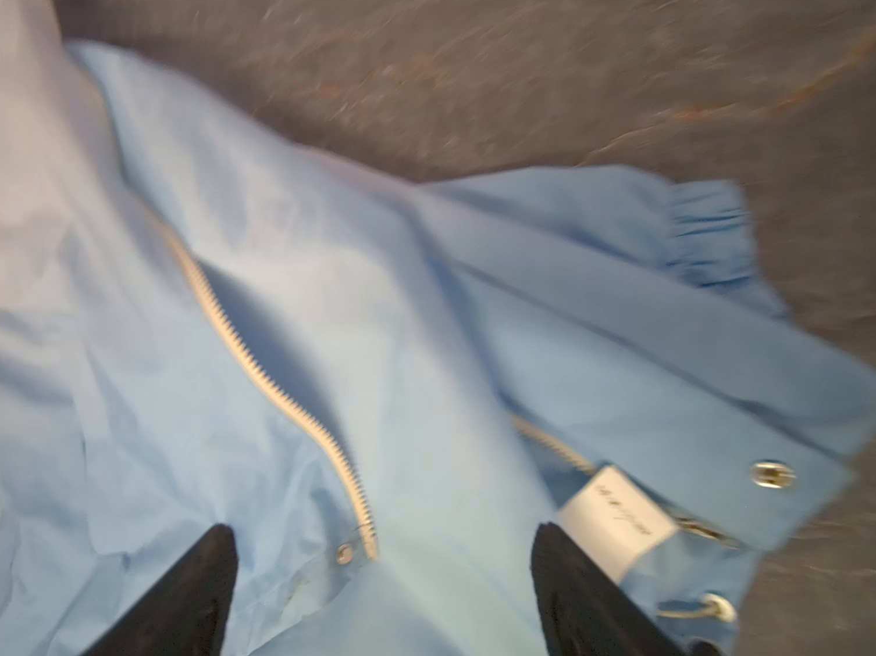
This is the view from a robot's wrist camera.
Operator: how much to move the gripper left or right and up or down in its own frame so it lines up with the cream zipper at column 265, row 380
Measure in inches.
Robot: Go 2.3 inches to the left and 1.2 inches down.
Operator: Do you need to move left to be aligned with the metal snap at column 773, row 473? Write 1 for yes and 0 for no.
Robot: 0
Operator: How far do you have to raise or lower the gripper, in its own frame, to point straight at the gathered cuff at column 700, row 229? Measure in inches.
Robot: Go 1.4 inches up.
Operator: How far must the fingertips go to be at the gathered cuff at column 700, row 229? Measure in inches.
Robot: Around 9.2 inches to the gathered cuff at column 700, row 229.
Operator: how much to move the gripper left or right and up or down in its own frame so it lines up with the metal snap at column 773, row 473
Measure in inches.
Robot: Aligning the claw with the metal snap at column 773, row 473 in the gripper frame takes 6.8 inches to the right and 1.7 inches down.
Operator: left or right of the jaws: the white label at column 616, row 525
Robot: Should be right.
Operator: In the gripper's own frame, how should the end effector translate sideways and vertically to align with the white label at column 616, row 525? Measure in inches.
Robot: The alignment correction needed for the white label at column 616, row 525 in the end effector's frame is 4.6 inches to the right and 3.2 inches down.
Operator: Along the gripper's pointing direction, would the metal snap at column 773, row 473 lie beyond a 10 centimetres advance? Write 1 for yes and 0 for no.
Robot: 0
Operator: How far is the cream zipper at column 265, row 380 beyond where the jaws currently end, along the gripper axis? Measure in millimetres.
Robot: About 111 millimetres, forward only.
